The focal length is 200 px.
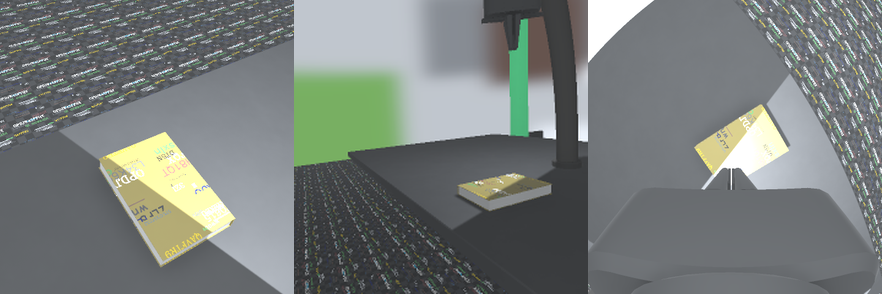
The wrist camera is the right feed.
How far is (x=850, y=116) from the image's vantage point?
1.07m

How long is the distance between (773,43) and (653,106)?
2.670 ft

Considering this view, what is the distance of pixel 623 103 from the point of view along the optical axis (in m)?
0.46

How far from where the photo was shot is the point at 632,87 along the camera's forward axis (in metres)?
0.45

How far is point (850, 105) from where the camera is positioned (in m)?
1.06

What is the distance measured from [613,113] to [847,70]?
3.925 feet

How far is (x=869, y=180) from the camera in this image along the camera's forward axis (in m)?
1.17

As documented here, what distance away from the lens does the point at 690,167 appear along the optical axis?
1.621ft

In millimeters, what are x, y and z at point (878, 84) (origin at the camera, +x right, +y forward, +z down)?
(928, 1020, -402)

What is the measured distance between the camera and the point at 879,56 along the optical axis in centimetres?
97.8

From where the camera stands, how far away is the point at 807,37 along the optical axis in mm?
972

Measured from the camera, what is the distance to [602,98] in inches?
17.80

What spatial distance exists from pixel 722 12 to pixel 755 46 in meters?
0.12

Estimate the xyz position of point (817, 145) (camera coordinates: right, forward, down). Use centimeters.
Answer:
(21.0, 47.9, -0.4)

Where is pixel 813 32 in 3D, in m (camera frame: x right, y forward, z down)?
(0.456, 0.964, -0.654)

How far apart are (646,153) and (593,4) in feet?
1.37

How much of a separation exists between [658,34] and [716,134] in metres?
0.29
